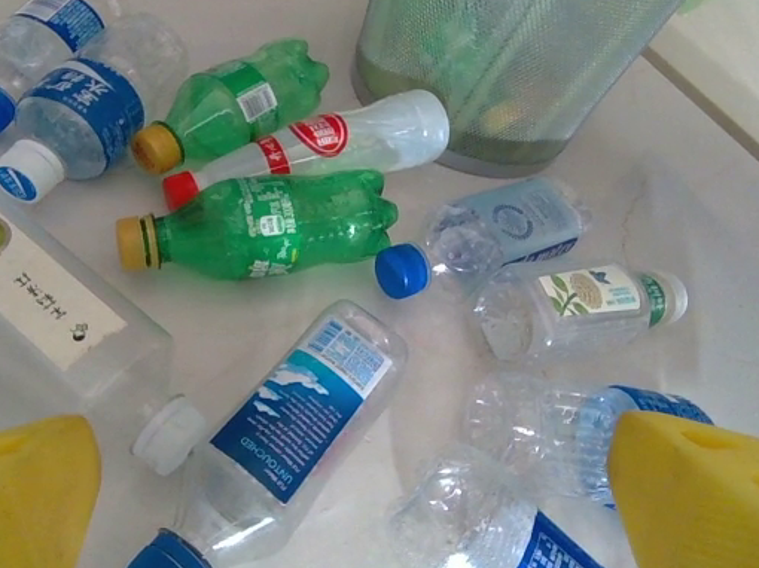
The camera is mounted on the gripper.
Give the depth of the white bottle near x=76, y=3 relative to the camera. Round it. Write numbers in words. Forty centimetres
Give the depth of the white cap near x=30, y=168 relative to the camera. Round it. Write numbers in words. Thirty-two centimetres
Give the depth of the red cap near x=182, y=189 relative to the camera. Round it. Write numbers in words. Thirty-six centimetres
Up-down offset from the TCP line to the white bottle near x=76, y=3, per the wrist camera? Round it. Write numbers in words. Four centimetres up
